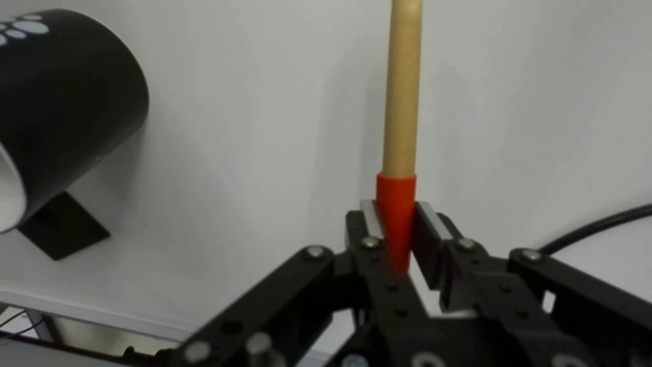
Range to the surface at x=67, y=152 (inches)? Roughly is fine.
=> It's roughly 7 inches from the lens.
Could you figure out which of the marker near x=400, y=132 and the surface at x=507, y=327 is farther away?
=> The marker near x=400, y=132, by depth.
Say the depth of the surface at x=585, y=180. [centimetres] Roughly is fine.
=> It's about 23 centimetres away.
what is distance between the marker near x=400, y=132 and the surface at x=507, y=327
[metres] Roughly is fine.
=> Around 0.09 metres, point to point.
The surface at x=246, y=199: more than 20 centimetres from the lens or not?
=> yes
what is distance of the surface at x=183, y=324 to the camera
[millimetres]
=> Roughly 367 millimetres.
